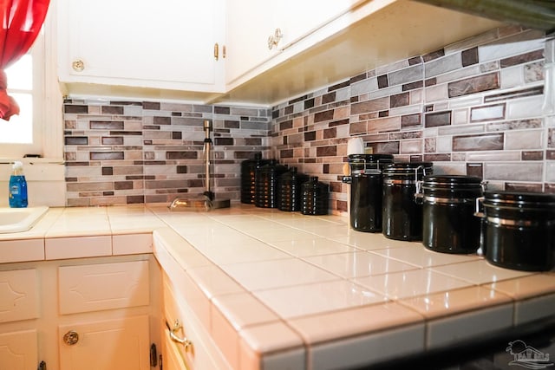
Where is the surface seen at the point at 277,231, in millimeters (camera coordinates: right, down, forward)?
(1, 140, 1171)

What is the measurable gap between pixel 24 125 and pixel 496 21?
1.94 m

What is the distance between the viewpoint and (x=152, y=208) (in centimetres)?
181

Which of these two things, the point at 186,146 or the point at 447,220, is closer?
the point at 447,220

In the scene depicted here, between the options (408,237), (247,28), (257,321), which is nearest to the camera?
(257,321)

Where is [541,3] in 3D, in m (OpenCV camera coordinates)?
(0.51, -0.35, 0.75)

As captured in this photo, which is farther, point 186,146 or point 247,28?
point 186,146

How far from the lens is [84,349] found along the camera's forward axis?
1.20m

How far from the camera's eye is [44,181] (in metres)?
1.79

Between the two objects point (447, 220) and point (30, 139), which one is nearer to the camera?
point (447, 220)

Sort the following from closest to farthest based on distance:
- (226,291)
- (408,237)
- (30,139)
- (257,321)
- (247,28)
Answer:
(257,321) → (226,291) → (408,237) → (247,28) → (30,139)

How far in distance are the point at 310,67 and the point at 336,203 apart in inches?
21.6

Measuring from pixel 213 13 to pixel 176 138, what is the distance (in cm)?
63

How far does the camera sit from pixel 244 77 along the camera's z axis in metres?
1.53

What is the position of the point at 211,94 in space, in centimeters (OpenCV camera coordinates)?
(-30, -42, 178)

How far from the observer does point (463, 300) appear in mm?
569

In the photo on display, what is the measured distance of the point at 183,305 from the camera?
0.90m

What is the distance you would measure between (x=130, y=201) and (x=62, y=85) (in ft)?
1.99

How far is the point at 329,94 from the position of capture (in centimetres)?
162

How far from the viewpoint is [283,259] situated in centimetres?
82

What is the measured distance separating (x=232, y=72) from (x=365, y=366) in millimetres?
1361

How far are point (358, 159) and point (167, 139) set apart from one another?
3.77 feet

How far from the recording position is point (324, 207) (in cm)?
156
